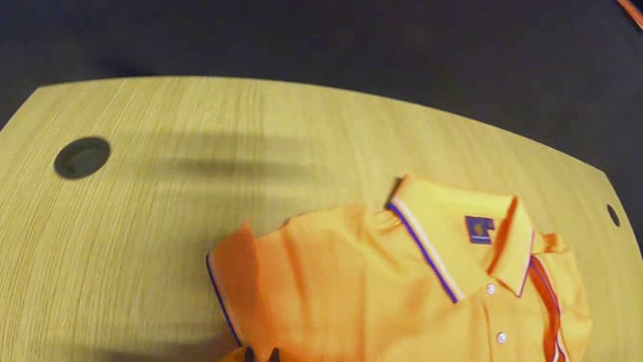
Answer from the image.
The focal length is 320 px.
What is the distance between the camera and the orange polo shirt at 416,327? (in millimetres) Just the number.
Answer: 177
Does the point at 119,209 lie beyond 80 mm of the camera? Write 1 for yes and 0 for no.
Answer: 1
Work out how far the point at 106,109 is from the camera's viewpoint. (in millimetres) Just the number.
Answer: 257
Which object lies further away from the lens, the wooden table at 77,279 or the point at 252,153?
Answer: point at 252,153
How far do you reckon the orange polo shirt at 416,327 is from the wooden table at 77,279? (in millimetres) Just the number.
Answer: 233
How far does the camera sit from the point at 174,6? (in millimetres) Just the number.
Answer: 237
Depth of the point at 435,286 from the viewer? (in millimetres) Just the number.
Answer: 207
